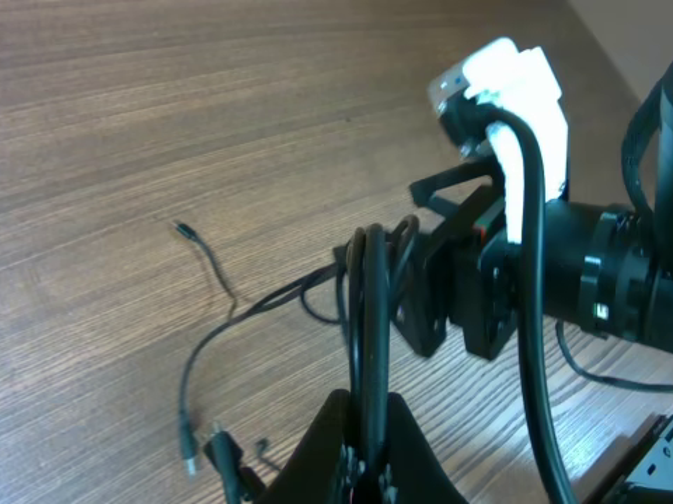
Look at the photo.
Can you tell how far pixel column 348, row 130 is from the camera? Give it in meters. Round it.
0.54m.
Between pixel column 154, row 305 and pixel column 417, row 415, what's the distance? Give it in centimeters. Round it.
26cm.
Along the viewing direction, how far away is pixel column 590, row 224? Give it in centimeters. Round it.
18cm.
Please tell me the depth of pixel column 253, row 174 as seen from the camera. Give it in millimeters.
475mm.
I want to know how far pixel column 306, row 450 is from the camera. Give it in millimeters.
68mm.
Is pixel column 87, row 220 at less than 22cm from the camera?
No.
